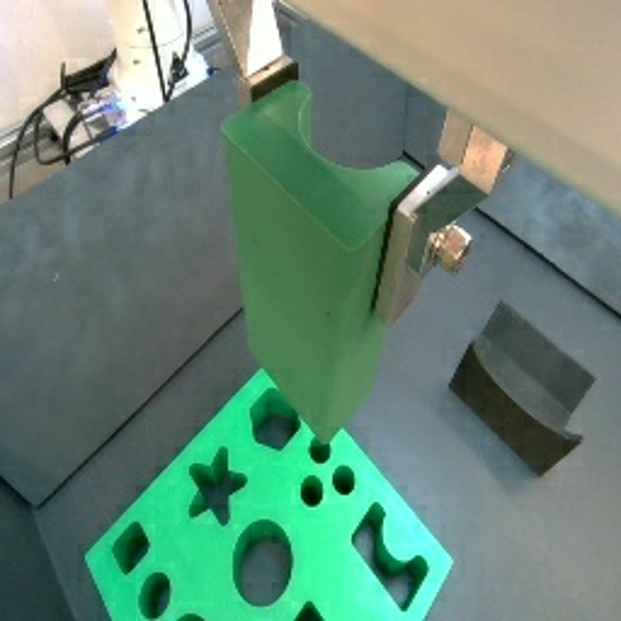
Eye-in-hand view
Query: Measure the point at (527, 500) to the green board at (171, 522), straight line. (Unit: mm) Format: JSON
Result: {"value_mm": 364}
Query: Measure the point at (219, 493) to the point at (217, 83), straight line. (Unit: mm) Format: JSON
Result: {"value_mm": 310}
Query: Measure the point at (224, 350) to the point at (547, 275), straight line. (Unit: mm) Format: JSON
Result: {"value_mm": 465}
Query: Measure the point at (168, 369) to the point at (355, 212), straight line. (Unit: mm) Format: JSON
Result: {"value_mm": 398}
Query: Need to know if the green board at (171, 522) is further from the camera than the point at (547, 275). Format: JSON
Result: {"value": false}
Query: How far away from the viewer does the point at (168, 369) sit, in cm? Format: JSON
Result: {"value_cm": 45.7}
